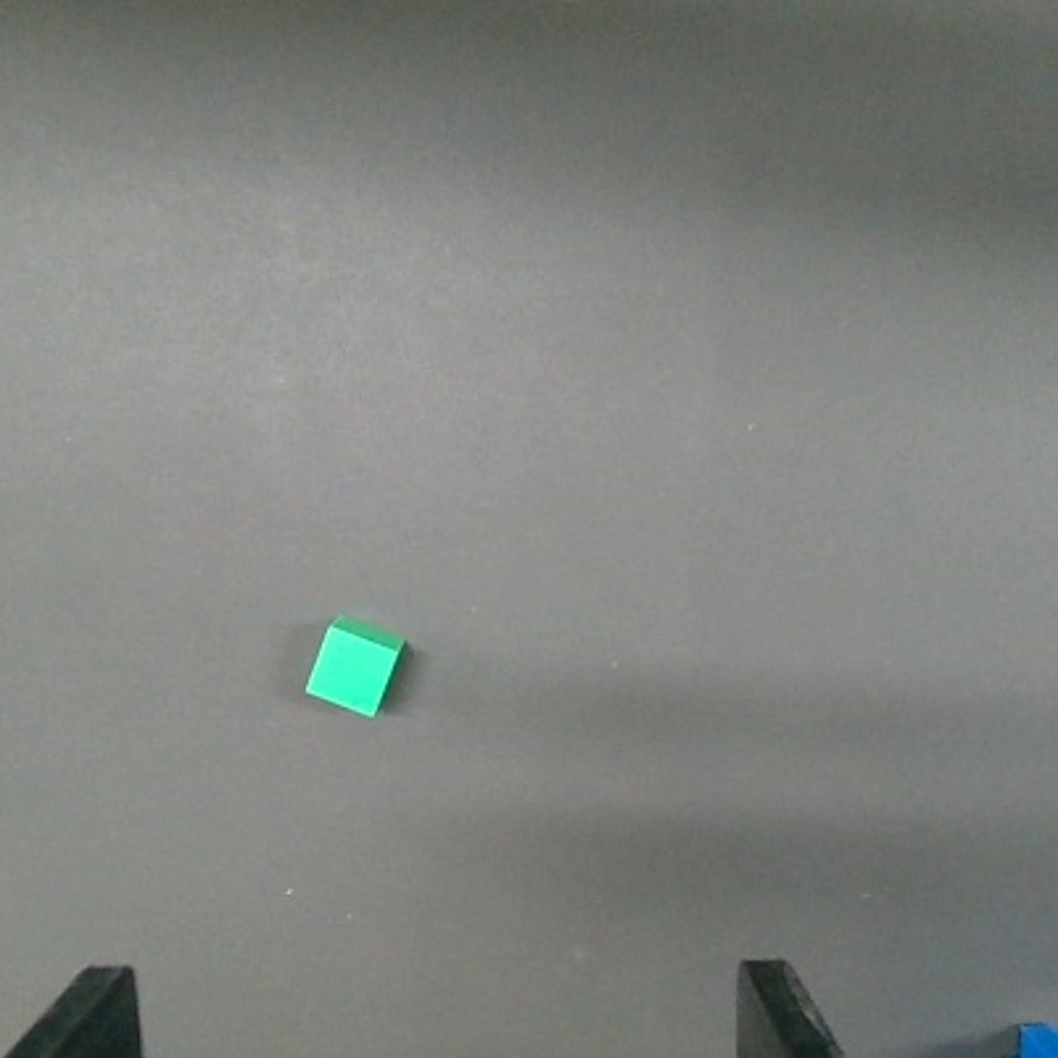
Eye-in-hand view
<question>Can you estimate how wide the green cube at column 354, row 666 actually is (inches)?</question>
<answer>1.4 inches</answer>
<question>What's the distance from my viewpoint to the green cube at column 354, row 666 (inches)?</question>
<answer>19.4 inches</answer>
